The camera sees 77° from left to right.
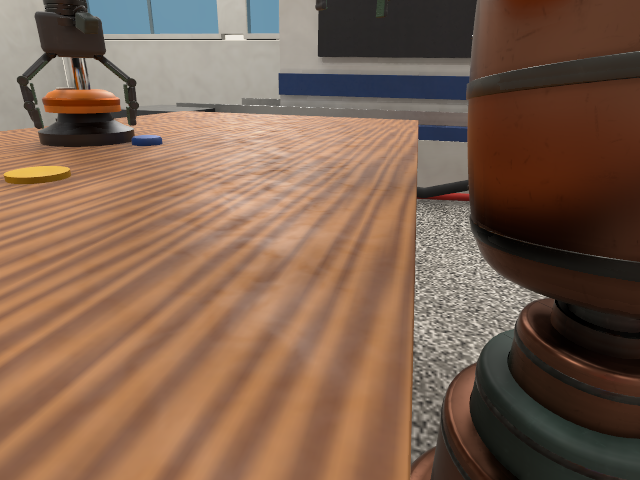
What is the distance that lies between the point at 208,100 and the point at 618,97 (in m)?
7.556

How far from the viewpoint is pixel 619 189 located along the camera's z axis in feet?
1.143

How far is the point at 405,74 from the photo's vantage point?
146.65 inches

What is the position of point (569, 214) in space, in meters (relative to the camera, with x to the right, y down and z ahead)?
(0.240, -0.025, 0.384)

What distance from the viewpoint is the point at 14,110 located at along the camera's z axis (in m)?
6.742

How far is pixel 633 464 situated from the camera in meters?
0.467

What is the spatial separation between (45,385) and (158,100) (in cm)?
817.7

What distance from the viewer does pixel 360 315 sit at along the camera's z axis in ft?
0.728

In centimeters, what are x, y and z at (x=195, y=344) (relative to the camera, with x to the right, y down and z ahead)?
(-6.1, 5.1, 19.4)

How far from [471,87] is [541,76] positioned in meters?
0.112

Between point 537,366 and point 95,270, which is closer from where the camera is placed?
point 95,270

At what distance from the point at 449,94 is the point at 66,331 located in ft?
12.939

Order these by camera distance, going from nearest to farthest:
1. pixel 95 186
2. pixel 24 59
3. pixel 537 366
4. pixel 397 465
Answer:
pixel 397 465, pixel 95 186, pixel 537 366, pixel 24 59

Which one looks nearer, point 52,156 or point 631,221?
point 631,221

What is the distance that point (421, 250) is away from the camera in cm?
251.4

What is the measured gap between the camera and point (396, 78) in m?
3.709

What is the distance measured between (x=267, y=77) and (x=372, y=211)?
22.931 feet

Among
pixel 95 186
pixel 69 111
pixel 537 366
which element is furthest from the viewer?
pixel 69 111

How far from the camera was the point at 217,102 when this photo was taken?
712.0 cm

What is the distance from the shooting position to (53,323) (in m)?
0.209

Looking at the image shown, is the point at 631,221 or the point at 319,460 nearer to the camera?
the point at 319,460

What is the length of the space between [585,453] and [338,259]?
1.433 feet

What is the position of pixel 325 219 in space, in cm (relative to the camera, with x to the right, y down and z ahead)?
(0.5, -1.9, 37.6)
